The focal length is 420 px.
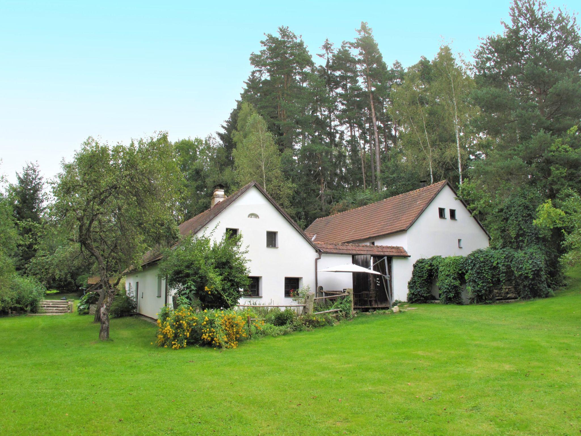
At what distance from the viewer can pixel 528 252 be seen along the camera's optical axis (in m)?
18.9

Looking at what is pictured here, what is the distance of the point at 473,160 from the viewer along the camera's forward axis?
33.8m

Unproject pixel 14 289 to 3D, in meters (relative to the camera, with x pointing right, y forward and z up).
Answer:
(-16.58, 25.41, -4.29)

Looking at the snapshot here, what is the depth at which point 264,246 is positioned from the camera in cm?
1938

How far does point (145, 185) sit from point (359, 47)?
34019 millimetres

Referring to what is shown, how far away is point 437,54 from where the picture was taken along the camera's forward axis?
33.8 m

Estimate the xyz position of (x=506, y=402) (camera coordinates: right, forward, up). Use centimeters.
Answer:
(335, 655, -285)

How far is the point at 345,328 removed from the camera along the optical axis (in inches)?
578

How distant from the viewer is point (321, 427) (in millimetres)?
5711

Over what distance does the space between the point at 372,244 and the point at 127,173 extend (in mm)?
15795

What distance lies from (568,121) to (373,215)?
11173 mm

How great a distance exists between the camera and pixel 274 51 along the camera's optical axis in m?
42.4

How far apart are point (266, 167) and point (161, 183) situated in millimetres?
23506

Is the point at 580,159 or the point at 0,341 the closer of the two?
the point at 0,341

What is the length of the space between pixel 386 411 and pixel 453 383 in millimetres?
2007

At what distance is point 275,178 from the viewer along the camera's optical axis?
3694cm

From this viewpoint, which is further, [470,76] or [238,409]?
[470,76]

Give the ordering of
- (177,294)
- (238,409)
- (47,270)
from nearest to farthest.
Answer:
1. (238,409)
2. (177,294)
3. (47,270)

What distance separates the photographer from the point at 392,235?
23578 millimetres

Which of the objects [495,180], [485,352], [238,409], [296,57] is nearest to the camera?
[238,409]

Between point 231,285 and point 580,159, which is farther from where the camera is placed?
point 580,159

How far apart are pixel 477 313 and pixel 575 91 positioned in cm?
1181

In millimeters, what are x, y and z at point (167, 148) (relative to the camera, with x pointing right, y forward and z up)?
(-4212, 14445, 2360)
